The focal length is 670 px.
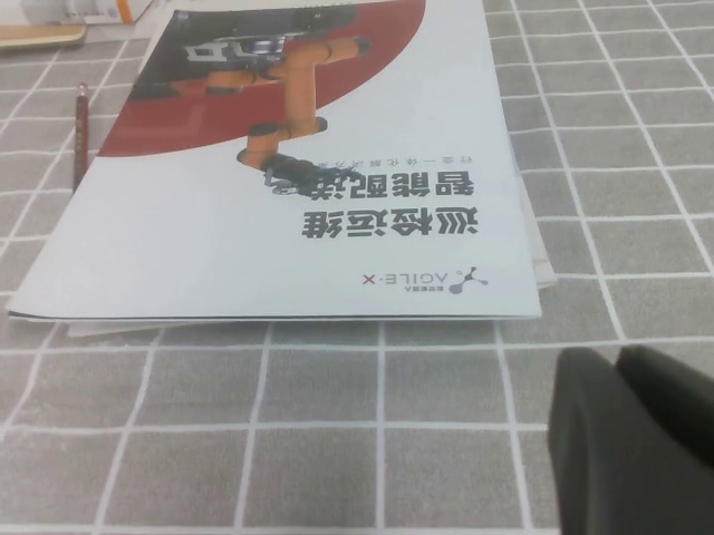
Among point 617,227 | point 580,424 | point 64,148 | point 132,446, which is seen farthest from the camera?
point 64,148

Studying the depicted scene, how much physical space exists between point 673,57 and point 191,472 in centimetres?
38.3

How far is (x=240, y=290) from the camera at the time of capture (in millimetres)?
281

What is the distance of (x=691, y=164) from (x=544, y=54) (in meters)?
0.137

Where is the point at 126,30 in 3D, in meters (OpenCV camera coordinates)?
(-0.161, -0.179, 0.496)

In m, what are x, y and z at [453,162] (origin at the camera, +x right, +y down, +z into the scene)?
(0.052, -0.056, 0.331)

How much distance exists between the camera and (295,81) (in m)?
0.401

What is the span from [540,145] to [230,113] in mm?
173

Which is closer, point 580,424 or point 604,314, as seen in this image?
point 580,424

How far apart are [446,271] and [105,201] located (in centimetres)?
17.1

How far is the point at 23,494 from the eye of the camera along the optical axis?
0.792ft

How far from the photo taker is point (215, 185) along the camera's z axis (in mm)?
334

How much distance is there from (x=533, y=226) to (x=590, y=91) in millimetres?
140

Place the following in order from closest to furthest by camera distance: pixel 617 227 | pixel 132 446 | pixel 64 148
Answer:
pixel 132 446 → pixel 617 227 → pixel 64 148

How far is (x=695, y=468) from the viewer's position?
2.83 inches

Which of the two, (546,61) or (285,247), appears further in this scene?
(546,61)

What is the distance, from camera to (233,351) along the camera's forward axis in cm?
28.1

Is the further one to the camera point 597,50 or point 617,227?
point 597,50

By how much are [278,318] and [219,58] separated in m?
0.228

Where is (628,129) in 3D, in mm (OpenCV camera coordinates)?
(155, -81, 376)

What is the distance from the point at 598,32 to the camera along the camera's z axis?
460mm

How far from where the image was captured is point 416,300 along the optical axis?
10.56 inches

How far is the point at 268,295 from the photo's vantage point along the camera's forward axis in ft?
0.908
